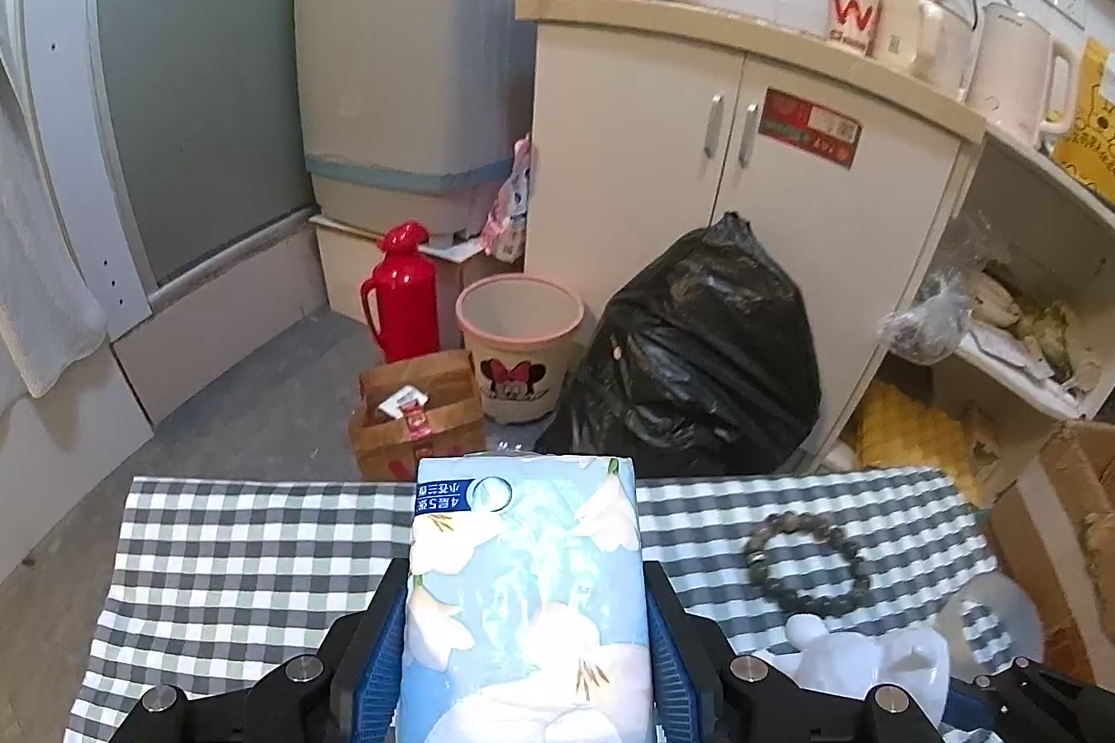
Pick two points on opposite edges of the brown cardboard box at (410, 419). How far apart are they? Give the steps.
Actual size ≈ 19.2 cm
Endpoints: (349, 433), (480, 404)
Size in pixels = √((480 − 349)² + (433 − 404)²) = 134 px
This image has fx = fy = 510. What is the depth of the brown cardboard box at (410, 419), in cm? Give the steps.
Distance = focal length × actual size / size in pixels = 510 × 19.2 / 134 = 73.1 cm
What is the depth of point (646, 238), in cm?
82.2
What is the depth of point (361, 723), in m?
0.072
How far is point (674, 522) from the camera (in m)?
0.276
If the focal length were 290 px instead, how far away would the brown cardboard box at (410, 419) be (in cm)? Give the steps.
Distance = focal length × actual size / size in pixels = 290 × 19.2 / 134 = 41.6 cm
